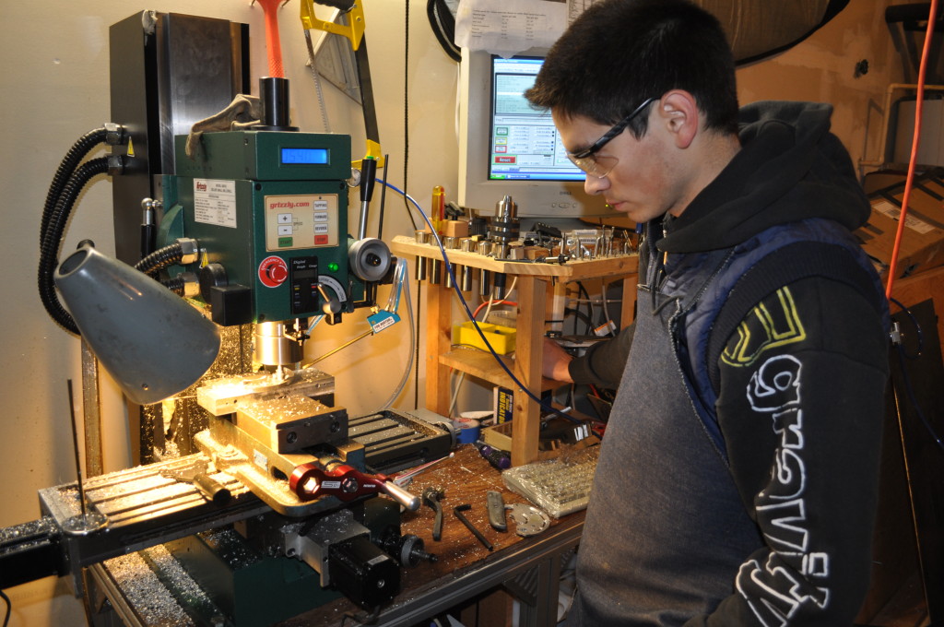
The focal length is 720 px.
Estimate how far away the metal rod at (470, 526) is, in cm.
142.4
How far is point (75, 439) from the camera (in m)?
1.03
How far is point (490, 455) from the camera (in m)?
1.73
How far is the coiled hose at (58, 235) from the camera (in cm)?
127.0
